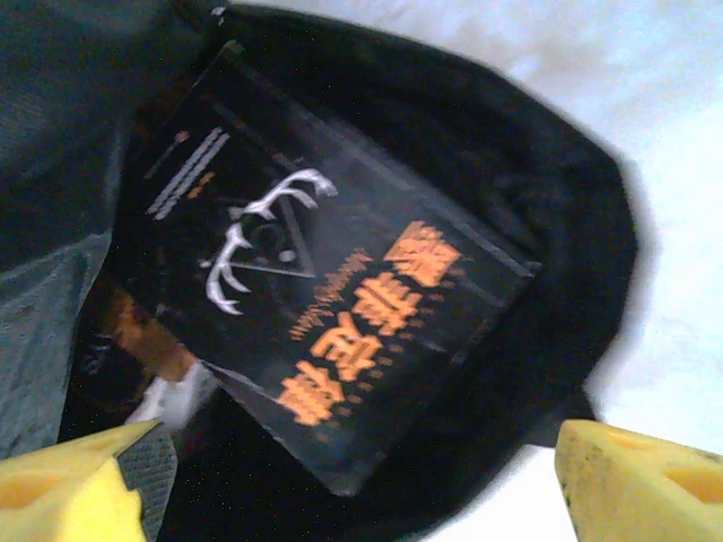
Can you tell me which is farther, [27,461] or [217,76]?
[217,76]

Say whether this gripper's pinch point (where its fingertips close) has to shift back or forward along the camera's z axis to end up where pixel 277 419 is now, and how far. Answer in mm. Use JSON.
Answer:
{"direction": "forward", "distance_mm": 131}

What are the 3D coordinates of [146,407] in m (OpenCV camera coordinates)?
(-0.129, 0.079, 0.265)

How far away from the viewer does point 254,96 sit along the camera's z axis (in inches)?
9.51

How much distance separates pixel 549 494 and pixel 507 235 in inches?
5.67

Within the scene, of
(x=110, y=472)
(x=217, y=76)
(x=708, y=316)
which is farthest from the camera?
(x=217, y=76)

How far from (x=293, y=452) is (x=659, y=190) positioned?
0.223 m

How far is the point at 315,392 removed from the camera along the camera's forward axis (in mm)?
225

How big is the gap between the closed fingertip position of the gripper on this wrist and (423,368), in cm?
13.1

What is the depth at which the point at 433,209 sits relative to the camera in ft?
0.742

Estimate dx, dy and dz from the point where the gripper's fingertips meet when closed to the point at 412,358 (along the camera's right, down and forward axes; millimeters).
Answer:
(25, 6, 128)

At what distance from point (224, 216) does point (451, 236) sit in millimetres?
122

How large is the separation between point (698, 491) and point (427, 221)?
168 millimetres

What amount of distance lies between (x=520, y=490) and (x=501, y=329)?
0.099 metres

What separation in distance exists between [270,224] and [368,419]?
113 millimetres

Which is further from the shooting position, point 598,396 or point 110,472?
point 598,396

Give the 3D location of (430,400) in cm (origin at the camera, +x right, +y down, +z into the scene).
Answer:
(3.4, 6.2, 22.0)

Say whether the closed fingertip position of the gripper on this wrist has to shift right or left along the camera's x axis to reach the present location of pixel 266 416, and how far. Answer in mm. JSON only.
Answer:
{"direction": "left", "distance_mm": 49}

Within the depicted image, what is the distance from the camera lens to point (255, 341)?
0.762ft

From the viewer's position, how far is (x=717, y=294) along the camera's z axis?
208mm

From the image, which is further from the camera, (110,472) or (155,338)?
(155,338)

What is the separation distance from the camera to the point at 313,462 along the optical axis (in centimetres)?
21.9

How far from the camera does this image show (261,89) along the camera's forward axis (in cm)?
24.1

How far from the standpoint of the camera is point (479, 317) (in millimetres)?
220

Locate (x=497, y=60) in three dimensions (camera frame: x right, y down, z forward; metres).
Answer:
(0.076, -0.121, 0.248)

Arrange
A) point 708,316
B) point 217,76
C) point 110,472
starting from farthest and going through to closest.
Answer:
point 217,76, point 708,316, point 110,472

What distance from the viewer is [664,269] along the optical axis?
0.711ft
